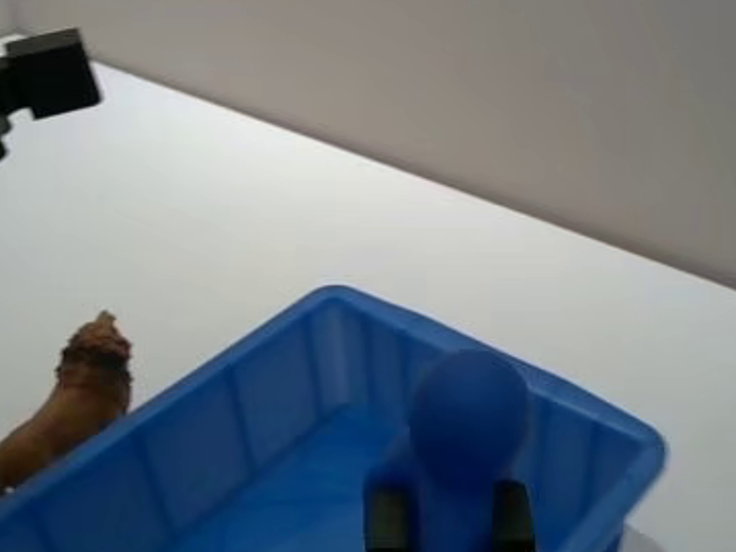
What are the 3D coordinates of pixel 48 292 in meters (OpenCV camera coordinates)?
(-0.204, 0.011, 0.531)

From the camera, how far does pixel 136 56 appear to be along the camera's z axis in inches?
31.75

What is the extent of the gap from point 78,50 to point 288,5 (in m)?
0.453

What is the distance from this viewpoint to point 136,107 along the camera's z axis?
29.22 inches

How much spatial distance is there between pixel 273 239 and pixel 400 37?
0.562 ft

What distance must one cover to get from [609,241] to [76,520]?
37.5 cm

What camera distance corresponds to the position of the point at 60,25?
2.858ft

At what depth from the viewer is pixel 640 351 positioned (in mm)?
442

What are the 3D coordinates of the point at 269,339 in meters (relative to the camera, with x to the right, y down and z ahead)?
(-0.043, 0.028, 0.361)

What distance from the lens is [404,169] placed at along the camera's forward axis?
63.7 cm

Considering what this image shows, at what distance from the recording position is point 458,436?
15.6 cm

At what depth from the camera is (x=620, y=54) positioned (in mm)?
477

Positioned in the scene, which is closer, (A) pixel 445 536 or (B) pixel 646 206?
(A) pixel 445 536

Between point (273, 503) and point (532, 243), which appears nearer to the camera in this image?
point (273, 503)

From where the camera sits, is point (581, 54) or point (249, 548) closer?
point (249, 548)

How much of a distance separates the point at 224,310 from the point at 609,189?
259 mm

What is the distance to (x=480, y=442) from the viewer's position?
0.156 meters

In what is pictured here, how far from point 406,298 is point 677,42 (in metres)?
0.216

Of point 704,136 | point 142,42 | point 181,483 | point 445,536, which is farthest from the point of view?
point 142,42

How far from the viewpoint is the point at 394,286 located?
0.509 m

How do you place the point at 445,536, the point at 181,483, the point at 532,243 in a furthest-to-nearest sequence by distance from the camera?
the point at 532,243, the point at 181,483, the point at 445,536

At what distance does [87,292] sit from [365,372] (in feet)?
0.743

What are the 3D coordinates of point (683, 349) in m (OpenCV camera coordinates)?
(0.177, 0.041, 0.441)
